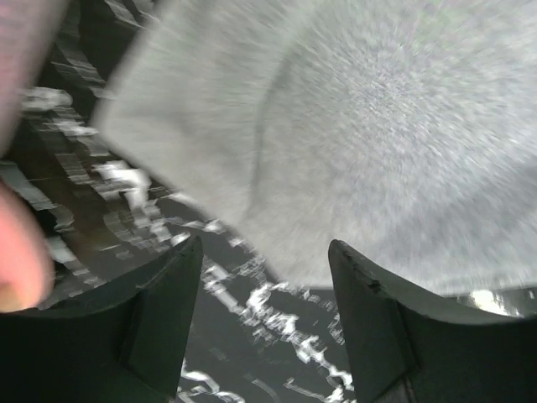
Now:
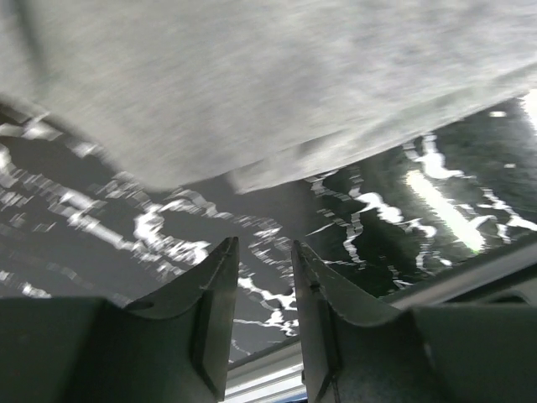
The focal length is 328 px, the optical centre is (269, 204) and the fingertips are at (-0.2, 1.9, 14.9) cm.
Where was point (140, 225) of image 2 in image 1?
[253, 296]
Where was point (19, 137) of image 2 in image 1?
[200, 229]
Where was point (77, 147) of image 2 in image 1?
[232, 240]
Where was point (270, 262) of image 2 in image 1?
[341, 341]
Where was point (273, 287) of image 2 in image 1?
[339, 363]
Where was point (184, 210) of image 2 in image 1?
[287, 291]
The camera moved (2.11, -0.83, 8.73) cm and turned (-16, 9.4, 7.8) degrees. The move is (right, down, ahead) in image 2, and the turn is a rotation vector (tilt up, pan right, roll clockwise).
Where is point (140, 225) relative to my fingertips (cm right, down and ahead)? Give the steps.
Same point in image 1: (253, 296)
Lens distortion: small
Corrected for the turn = (253, 296) rotated by (16, -9.4, -7.8) degrees = (206, 208)
Disparity in x = 206 - 140 = 66 px
Pixels from centre = 206 - 269 = -63 px
Depth = (focal length · move right - pixels from centre · move ahead) / disparity = (328 · 2.11 - (-63) · 8.73) / 66 = (692.08 - (-549.99)) / 66 = 1242.07 / 66 = 18.8 cm
Right of the camera = (x - centre x) · depth / focal length = (140 - 269) · 18.8 / 328 = -7.4 cm
Down from the camera = (y - centre y) · depth / focal length = (225 - 204) · 18.8 / 328 = 1.2 cm
From the fingertips = (right, down, depth) - fingertips = (-7.4, 1.2, 18.8) - (-0.2, 1.9, 14.9) = (-7.2, -0.7, 3.9) cm
Between the fingers? no
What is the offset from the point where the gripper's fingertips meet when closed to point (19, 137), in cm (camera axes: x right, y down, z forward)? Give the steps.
Same point in image 1: (200, 229)
Lens distortion: small
Corrected for the turn = (200, 229) rotated by (16, -9.4, -7.8) degrees = (138, 149)
Disparity in x = 138 - 19 = 119 px
Pixels from centre = 138 - 269 = -131 px
Depth = (focal length · move right - pixels from centre · move ahead) / disparity = (328 · 2.11 - (-131) · 8.73) / 119 = (692.08 - (-1143.63)) / 119 = 1835.71 / 119 = 15.4 cm
Right of the camera ≈ -11.9 cm
Down from the camera ≈ -3.2 cm
From the fingertips = (right, down, depth) - fingertips = (-11.9, -3.2, 15.4) - (-0.2, 1.9, 14.9) = (-11.7, -5.1, 0.5) cm
Between the fingers? no
